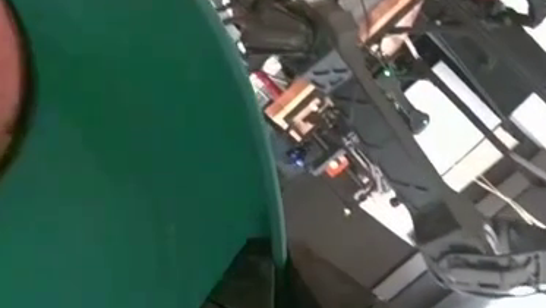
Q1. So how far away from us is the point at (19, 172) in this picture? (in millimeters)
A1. 142

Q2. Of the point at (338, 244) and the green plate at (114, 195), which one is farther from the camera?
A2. point at (338, 244)

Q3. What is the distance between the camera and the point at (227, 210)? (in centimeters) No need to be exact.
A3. 12

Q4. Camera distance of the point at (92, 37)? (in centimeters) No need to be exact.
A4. 13

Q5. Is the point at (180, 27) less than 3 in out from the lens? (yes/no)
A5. no

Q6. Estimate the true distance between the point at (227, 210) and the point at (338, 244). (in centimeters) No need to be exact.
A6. 295

